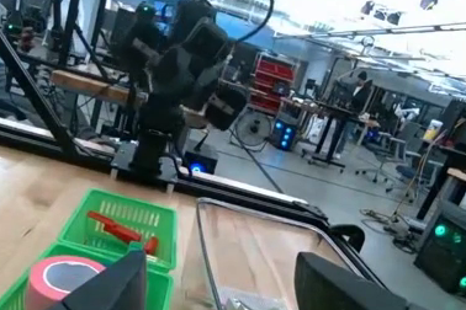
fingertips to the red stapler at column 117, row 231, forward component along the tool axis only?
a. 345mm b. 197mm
a
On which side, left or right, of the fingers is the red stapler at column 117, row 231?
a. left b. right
a
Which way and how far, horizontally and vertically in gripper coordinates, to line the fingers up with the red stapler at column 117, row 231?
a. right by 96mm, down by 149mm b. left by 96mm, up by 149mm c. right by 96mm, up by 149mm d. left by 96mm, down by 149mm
d
